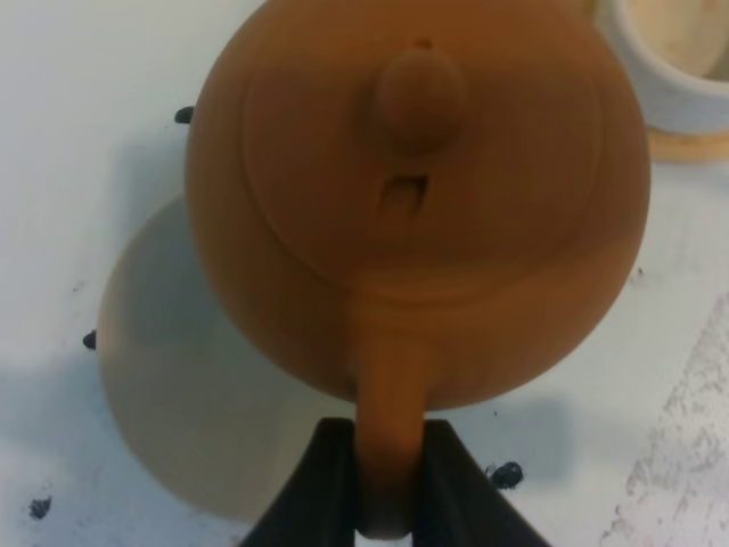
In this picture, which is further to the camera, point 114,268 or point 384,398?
point 114,268

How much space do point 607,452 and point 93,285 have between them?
0.17 metres

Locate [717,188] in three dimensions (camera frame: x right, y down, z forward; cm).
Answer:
(10.0, -2.3, 19.7)

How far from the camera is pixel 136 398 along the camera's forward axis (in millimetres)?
225

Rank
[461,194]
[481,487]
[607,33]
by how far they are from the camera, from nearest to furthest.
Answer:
[481,487], [461,194], [607,33]

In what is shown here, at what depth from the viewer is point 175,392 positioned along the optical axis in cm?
22.3

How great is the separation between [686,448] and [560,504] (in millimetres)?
38

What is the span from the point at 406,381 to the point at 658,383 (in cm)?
12.5

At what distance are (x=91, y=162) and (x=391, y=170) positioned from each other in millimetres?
165

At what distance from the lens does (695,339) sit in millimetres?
195

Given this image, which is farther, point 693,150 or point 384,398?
point 693,150

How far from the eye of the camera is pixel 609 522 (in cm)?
19.5

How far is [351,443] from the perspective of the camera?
0.10 metres

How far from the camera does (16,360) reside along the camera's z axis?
0.774ft

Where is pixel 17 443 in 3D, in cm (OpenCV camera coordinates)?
(-11.5, 5.8, 23.4)

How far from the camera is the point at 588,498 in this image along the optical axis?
19.7cm

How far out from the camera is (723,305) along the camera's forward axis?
0.20 metres

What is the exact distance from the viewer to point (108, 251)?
0.762ft

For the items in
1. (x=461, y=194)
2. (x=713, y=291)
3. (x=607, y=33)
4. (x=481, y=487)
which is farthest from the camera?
(x=713, y=291)

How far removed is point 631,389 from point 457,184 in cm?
12.2

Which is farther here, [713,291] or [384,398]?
[713,291]

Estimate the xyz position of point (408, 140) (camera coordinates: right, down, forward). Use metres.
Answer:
(0.007, -0.019, 0.101)
